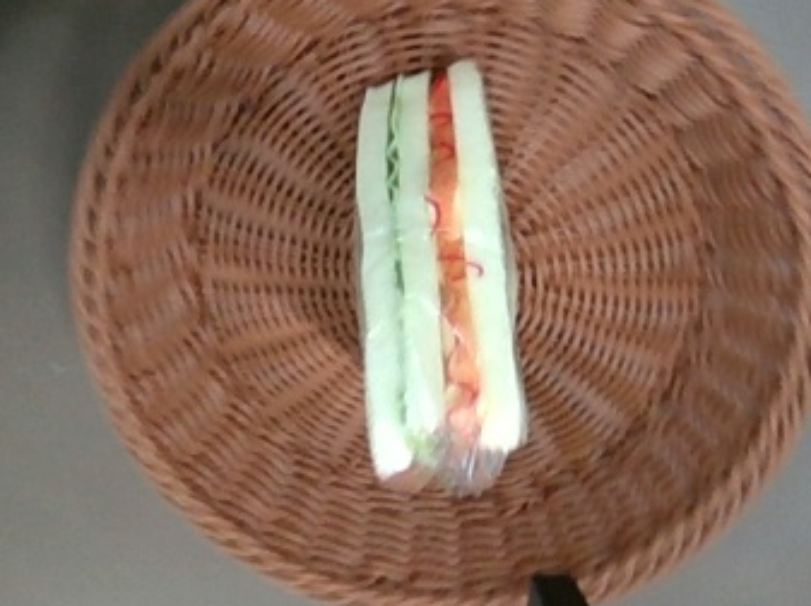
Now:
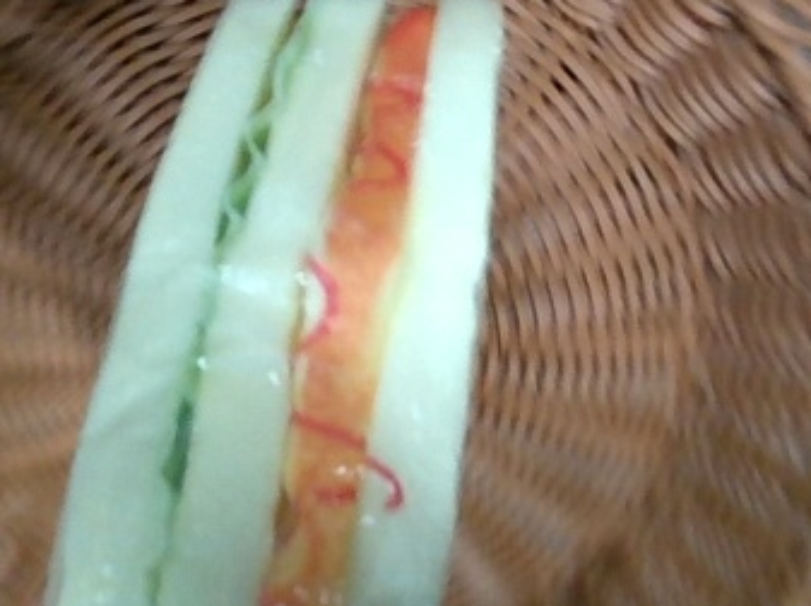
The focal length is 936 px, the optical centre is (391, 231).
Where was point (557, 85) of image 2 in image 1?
[564, 78]
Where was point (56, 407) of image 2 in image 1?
[301, 356]
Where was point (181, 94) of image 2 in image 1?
[332, 145]
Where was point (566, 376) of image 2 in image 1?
[616, 257]
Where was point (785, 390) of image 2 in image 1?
[753, 232]
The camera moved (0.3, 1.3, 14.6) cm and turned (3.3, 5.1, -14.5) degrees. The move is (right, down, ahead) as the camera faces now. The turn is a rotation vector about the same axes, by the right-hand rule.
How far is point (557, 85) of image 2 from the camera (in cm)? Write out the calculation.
In image 1: (564, 78)
Lens distortion: small
With the camera's turn undone = (564, 78) rotated by (-3.3, -5.1, 14.5) degrees = (504, 171)
Parallax in y = 171 - 85 = 86 px
Pixels from centre = 171 - 231 = -60 px
Depth = (focal length * move down - pixels from centre * move ahead) / parallax = (936 * 1.3 - (-60) * 14.6) / 86 = (1216.8 - (-876)) / 86 = 2092.8 / 86 = 24.3 cm
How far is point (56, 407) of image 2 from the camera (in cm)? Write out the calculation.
In image 1: (301, 356)
Lens distortion: small
With the camera's turn undone = (301, 356) rotated by (-3.3, -5.1, 14.5) degrees = (180, 375)
Parallax in x = 180 - 56 = 124 px
Pixels from centre = 180 - 391 = -211 px
Depth = (focal length * move right - pixels from centre * move ahead) / parallax = (936 * 0.3 - (-211) * 14.6) / 124 = (280.8 - (-3080.6)) / 124 = 3361.4 / 124 = 27.1 cm
